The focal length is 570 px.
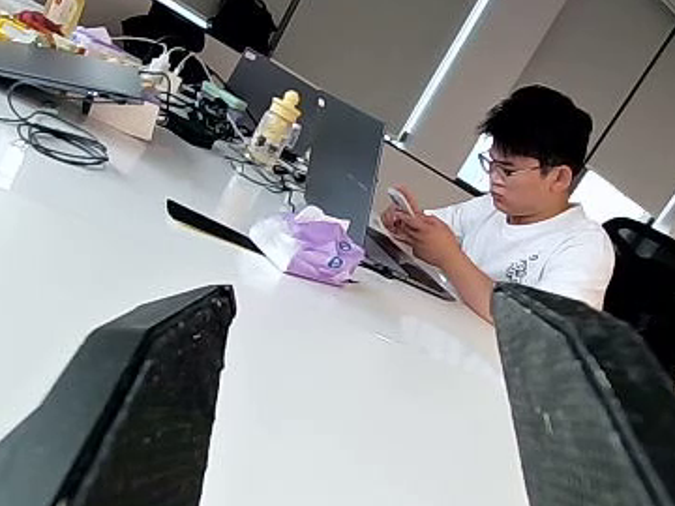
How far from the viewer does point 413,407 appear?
521mm

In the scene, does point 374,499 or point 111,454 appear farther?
point 374,499

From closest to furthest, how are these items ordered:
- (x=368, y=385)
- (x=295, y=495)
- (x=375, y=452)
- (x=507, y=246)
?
(x=295, y=495), (x=375, y=452), (x=368, y=385), (x=507, y=246)

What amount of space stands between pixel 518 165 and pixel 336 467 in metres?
0.978

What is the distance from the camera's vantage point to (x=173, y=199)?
716 millimetres

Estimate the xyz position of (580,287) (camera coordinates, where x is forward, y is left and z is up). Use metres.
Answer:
(1.108, -0.477, -0.068)

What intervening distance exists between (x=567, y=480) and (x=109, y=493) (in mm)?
54

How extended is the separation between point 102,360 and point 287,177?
1278 millimetres

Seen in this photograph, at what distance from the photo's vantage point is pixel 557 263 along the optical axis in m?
1.165

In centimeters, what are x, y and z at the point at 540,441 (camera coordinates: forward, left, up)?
(7.9, -2.9, -2.6)

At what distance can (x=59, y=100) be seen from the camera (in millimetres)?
849

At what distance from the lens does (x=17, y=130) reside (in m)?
0.637

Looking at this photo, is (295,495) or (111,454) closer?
(111,454)

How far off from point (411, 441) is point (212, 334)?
1.304 ft

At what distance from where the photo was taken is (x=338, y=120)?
3.521 feet

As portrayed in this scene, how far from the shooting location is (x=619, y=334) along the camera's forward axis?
7.2cm

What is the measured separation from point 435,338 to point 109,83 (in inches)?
23.03

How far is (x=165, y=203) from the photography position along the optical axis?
0.687 m

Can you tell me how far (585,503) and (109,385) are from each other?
0.185 feet

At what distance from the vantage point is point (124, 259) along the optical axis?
0.478 meters

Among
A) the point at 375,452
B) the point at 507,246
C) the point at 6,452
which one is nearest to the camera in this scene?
the point at 6,452

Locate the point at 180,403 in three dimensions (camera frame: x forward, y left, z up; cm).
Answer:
(7.9, 2.2, -2.1)

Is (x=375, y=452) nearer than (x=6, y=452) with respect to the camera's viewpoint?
No
